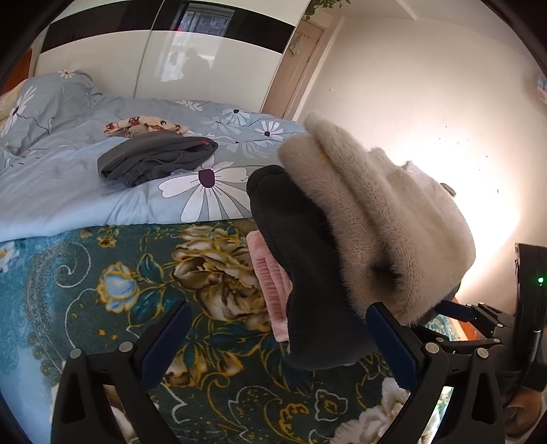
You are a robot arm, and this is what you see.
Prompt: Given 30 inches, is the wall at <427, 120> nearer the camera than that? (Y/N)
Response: N.

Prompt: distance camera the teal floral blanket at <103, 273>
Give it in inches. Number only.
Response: 8.9

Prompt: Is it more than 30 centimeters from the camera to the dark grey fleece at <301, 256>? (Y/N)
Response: N.

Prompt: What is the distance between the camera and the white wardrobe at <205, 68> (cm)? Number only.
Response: 104.2

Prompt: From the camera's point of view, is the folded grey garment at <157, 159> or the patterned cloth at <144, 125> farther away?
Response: patterned cloth

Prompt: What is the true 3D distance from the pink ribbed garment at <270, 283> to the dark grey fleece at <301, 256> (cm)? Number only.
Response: 15.4

